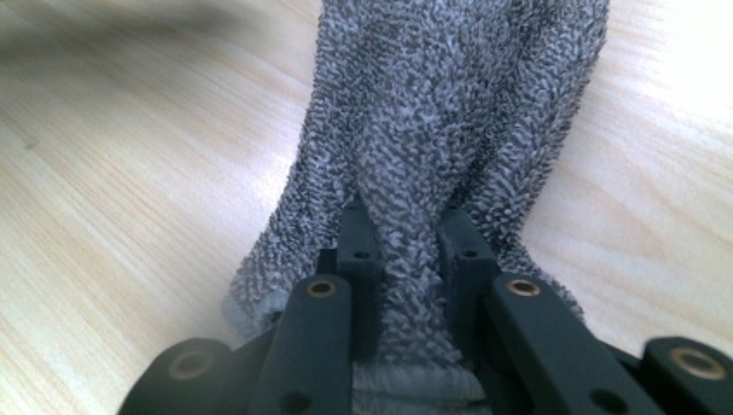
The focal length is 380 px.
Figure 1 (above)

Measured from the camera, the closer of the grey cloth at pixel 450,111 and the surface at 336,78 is the grey cloth at pixel 450,111.
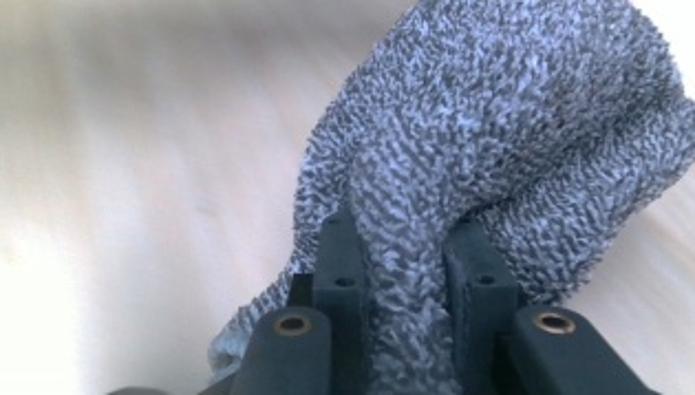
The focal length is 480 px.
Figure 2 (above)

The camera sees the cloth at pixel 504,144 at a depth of 8.8 cm.
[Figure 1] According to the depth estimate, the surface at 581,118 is 13.1 cm from the camera.
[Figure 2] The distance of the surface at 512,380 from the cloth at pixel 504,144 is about 4.1 cm.
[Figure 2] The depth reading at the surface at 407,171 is 9.0 cm.
